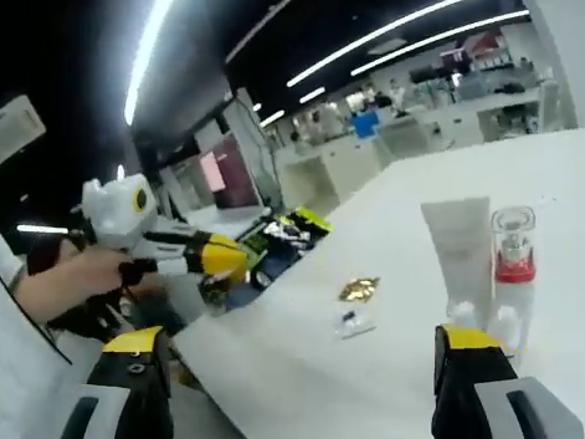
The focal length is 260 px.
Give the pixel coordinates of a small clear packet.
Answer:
(350, 320)

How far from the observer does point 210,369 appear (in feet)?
1.329

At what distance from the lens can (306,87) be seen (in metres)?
4.717

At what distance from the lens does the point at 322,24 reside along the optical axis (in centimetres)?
325.6

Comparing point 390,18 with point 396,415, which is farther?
point 390,18

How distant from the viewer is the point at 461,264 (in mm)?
190

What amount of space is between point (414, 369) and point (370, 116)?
2.923 m

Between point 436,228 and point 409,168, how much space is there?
915 millimetres

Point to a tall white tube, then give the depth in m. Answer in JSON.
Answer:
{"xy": [458, 264], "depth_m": 0.191}

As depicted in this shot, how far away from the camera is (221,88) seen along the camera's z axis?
1.788ft

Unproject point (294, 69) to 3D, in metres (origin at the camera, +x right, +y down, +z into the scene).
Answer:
(0.029, -2.918, 4.532)

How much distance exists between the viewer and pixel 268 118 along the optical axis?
16.329ft

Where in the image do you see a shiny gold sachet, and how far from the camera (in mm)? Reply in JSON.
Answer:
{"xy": [358, 289], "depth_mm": 457}

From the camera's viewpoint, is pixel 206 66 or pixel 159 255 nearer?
pixel 159 255

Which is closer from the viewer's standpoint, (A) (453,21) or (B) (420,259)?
(B) (420,259)

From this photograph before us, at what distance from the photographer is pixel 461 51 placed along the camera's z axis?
11.088 feet

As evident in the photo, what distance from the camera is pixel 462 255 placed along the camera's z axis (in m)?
0.187

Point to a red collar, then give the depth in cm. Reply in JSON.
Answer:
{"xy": [514, 276], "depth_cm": 14.7}

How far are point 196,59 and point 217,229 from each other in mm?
516

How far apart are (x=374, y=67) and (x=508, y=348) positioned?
5552mm

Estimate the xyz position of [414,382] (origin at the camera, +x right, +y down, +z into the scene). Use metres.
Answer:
(0.135, 0.185, 0.233)
